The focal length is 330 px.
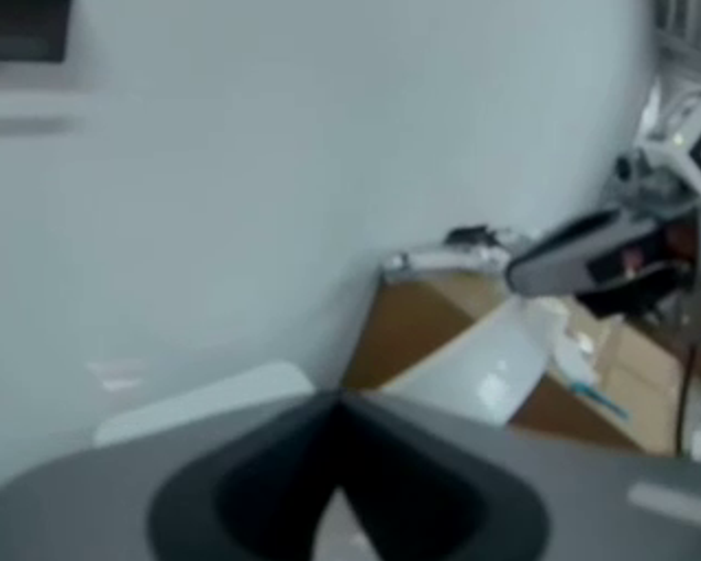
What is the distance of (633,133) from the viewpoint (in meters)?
2.850

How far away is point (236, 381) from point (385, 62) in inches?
26.74

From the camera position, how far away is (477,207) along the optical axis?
3.676 ft

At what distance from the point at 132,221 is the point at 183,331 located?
0.866 feet

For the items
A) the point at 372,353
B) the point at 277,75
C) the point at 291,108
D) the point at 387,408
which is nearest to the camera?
the point at 387,408

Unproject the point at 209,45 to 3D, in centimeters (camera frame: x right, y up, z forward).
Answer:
(-19.2, 31.8, 35.8)

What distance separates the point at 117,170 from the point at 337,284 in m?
0.572

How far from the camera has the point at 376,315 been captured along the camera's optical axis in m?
0.985

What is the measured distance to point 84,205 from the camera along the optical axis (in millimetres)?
377

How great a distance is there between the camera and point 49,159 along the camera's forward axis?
1.027ft

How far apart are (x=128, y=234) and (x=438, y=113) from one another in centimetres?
70.8

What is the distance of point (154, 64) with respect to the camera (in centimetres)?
33.2

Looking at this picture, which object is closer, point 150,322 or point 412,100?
point 150,322

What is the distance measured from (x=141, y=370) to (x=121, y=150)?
0.449 m

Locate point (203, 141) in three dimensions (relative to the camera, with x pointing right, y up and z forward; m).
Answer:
(-0.221, 0.204, 0.437)

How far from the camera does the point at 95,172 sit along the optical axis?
1.193 feet

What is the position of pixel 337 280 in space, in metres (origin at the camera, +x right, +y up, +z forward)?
(-0.033, -0.001, 0.838)

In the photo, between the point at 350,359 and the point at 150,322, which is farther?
the point at 350,359

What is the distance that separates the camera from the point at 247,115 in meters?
0.454

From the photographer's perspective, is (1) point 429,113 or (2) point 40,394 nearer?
(2) point 40,394

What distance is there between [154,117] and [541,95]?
1.251 meters

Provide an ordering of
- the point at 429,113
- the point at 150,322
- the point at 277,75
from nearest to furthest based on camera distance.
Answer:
the point at 277,75 < the point at 150,322 < the point at 429,113

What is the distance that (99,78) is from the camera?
0.299 m
